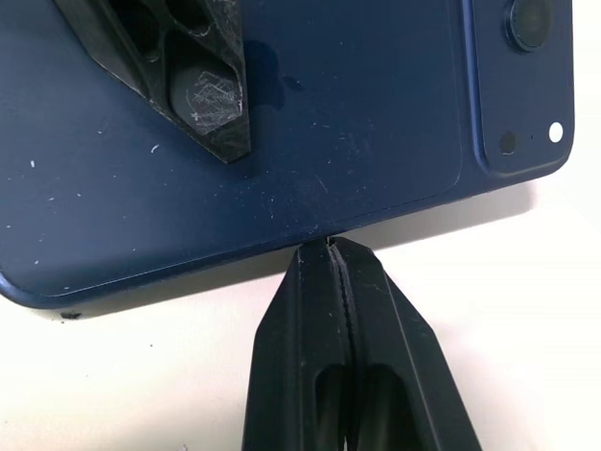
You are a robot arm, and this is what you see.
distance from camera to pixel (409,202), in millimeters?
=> Looks like 102mm.
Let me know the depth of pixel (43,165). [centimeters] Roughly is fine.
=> 8cm.
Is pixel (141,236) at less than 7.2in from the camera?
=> yep
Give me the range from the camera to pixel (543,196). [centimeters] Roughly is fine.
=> 16cm from the camera.
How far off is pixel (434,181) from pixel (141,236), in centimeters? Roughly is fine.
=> Roughly 8cm.
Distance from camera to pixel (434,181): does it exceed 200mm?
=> nope
